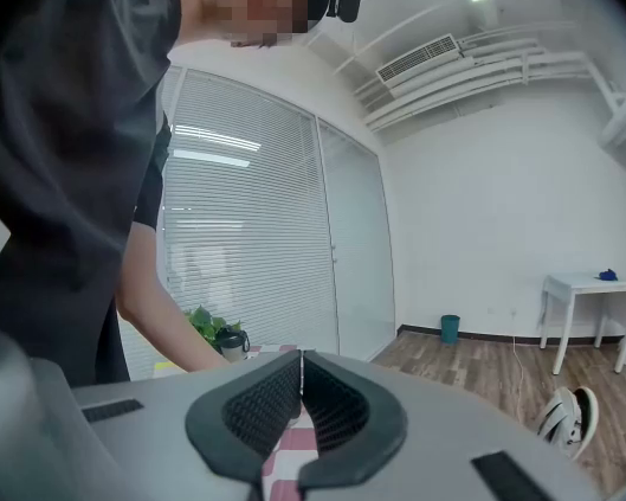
distance from the spot at pixel (x=410, y=171) to the spot at pixel (x=424, y=226)? Use meters.
Answer:
0.73 m
Can you tell how far the spot at pixel (x=410, y=171) is from the camera? Use meters.
Answer:
2.04 m
is the spot at pixel (x=340, y=255) more distant from the lens than the spot at pixel (x=281, y=314)
Answer yes or no.
Answer:
Yes
Range to the spot at pixel (x=324, y=194)? Use meters.
Answer:
1.37 m
